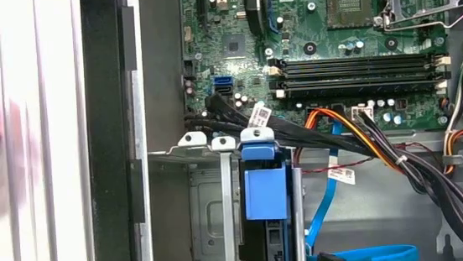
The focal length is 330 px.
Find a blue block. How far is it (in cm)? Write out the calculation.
Location: (265, 185)
Opposite edges: (264, 170), (267, 219)
Size in the image = √((267 - 264)² + (219 - 170)²) = 49 px
Real size ≈ 2.6 cm
Depth = focal length × real size / size in the image = 330 × 2.6 / 49 = 17.5 cm
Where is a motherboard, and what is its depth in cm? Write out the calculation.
Location: (297, 43)
Opposite edges: (184, 52), (445, 52)
Size in the image = 445 - 184 = 261 px
Real size ≈ 24.3 cm
Depth = focal length × real size / size in the image = 330 × 24.3 / 261 = 30.7 cm
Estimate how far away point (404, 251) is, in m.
0.195
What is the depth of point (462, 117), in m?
0.308
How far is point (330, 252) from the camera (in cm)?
33.0
